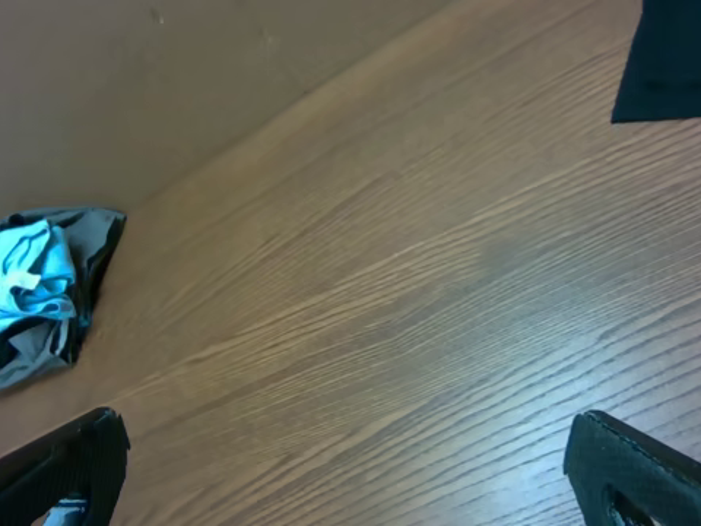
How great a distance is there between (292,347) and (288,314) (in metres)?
0.043

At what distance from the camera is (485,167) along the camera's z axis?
51.3 centimetres

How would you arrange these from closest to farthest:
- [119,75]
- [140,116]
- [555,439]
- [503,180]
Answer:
[555,439]
[503,180]
[119,75]
[140,116]

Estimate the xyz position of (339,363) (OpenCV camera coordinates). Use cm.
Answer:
(-1.1, 10.2, 48.6)

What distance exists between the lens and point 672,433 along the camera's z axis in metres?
0.324

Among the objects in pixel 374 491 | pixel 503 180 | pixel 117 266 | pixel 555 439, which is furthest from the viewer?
pixel 117 266

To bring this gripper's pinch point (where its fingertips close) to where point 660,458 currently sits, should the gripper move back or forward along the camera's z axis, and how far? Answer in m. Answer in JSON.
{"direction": "back", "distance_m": 0.024}

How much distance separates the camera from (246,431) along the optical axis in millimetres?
503

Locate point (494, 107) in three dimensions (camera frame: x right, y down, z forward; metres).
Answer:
(0.167, -0.181, 0.549)

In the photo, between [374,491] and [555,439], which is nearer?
[555,439]

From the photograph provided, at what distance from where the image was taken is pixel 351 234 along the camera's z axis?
1.855 feet

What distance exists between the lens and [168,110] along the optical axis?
734mm

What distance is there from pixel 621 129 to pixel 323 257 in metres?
0.338

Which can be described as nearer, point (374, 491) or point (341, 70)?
point (374, 491)

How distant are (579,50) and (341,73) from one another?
1.154ft

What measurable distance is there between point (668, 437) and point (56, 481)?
375mm

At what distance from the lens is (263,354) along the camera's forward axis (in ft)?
1.780

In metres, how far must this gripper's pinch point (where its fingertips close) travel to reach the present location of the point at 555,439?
0.321

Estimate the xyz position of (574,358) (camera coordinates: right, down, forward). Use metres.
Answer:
(0.179, 0.076, 0.378)

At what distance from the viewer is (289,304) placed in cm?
56.0

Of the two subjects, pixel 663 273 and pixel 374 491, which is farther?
pixel 374 491

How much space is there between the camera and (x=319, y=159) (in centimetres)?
66.7

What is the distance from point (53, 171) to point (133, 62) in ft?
0.825

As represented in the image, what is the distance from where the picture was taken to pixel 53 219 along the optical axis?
796 millimetres

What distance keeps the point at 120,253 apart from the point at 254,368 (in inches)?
16.67

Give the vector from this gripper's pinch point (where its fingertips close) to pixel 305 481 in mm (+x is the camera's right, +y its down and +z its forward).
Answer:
(-41, 170, 347)

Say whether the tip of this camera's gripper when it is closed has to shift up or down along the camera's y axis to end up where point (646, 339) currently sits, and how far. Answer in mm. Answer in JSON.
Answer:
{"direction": "down", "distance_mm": 24}
